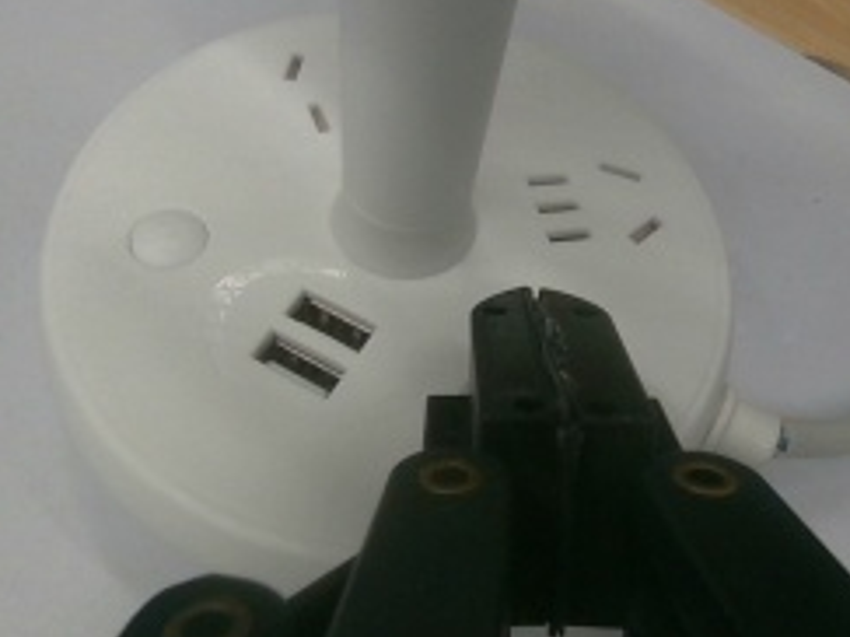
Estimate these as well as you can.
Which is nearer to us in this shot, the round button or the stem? stem
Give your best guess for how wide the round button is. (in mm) 12
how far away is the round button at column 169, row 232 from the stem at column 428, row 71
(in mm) 55
